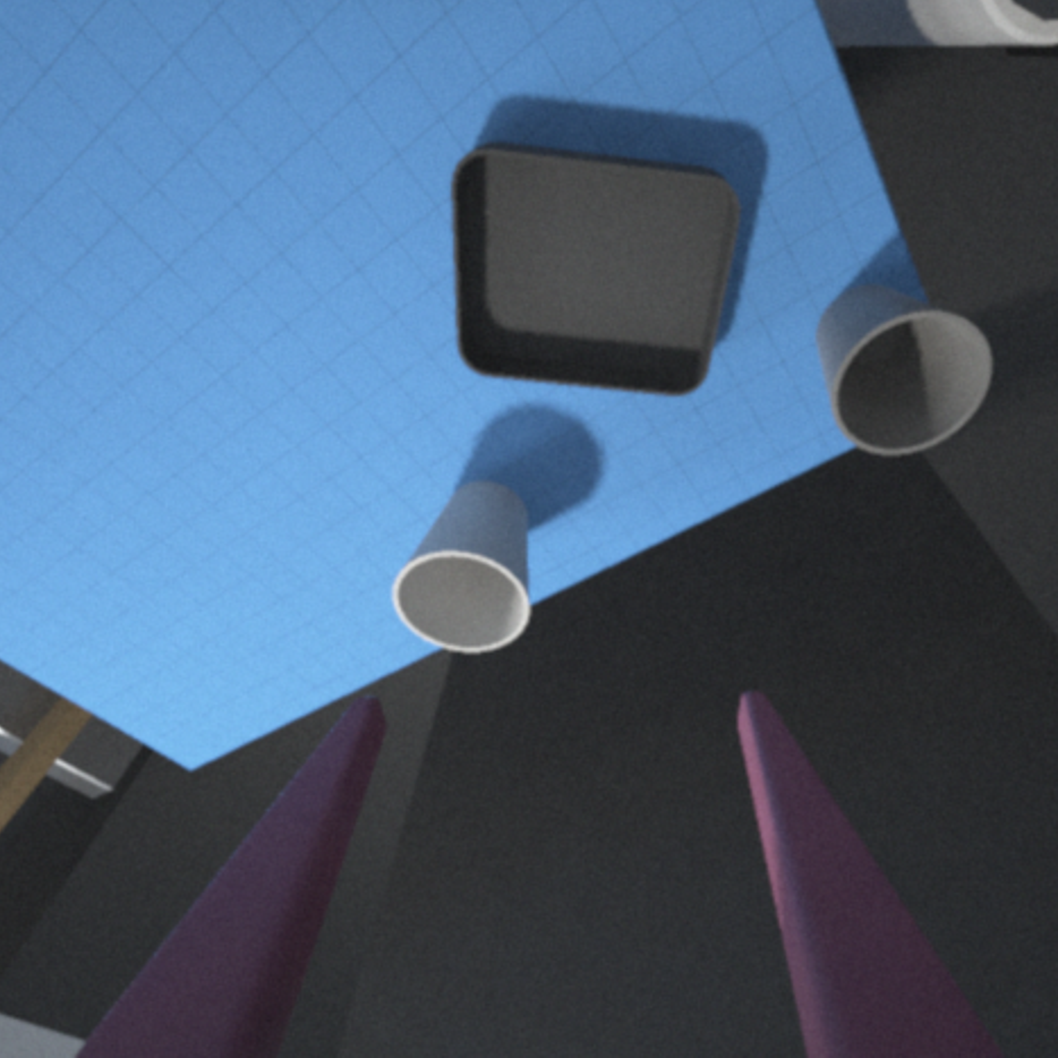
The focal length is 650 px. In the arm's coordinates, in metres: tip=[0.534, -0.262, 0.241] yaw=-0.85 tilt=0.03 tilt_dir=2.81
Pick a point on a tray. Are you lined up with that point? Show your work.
Tray: at (590, 268)
Spot straight below the gripper: (603, 277)
Gap right in the picture ≈ -0.007 m
Gap up in the picture ≈ 0.005 m
Picture right, in the arm's axes = (cos(yaw), sin(yaw)) = (cos(-0.85), sin(-0.85)) = (0.660, -0.751)
Picture up, in the arm's axes = (-sin(yaw), cos(yaw)) = (0.751, 0.660)
Move = gap right × picture right + gap up × picture up = -0.007 × (0.660, -0.751) + 0.005 × (0.751, 0.660) = (-0.001, 0.009) m
Target = tip + move = (0.534, -0.262) + (-0.001, 0.009) = (0.533, -0.253) m
Distance to move = √((-0.001)² + 0.009²) = 0.009 m
Lined up (within 0.02 m)? 0.009 < 0.02, so yes
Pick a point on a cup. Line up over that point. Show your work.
Cup: at (900, 370)
Spot straight below the gripper: (603, 277)
Gap right in the picture ≈ 0.185 m
Gap up in the picture ≈ -0.050 m
Picture right, in the arm's axes = (cos(yaw), sin(yaw)) = (cos(-0.85), sin(-0.85)) = (0.660, -0.751)
Picture up, in the arm's axes = (-sin(yaw), cos(yaw)) = (0.751, 0.660)
Move = gap right × picture right + gap up × picture up = 0.185 × (0.660, -0.751) + (-0.050) × (0.751, 0.660) = (0.085, -0.172) m
Target = tip + move = (0.534, -0.262) + (0.085, -0.172) = (0.619, -0.434) m
Distance to move = √(0.085² + (-0.172)²) = 0.192 m
Lined up already (within 0.02 m)? 0.192 ≥ 0.02, so no
